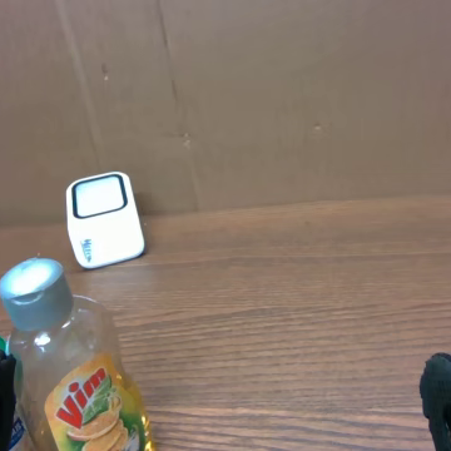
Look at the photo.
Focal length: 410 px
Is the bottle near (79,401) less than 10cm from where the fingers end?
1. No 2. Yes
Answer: 1
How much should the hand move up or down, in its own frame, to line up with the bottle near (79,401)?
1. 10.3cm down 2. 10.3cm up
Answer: 1
